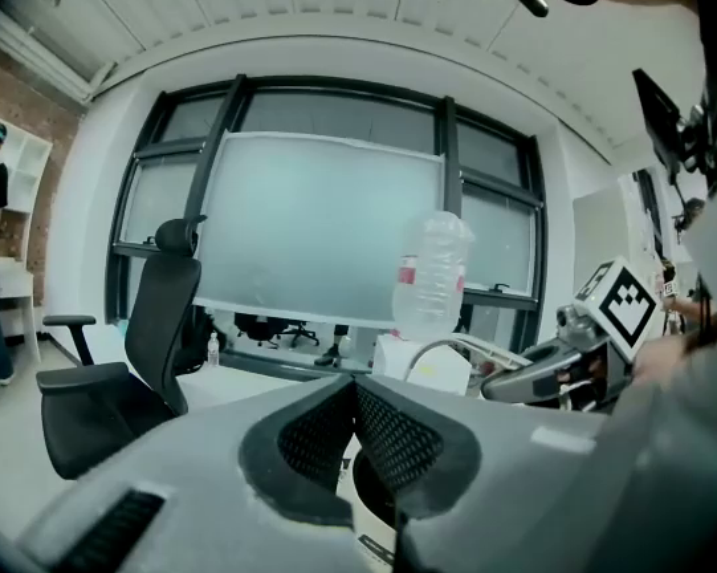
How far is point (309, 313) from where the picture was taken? I'd estimate 123 centimetres.
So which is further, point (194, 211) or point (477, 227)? Point (477, 227), I'd say.
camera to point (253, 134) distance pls Roughly 112 centimetres from the viewpoint.
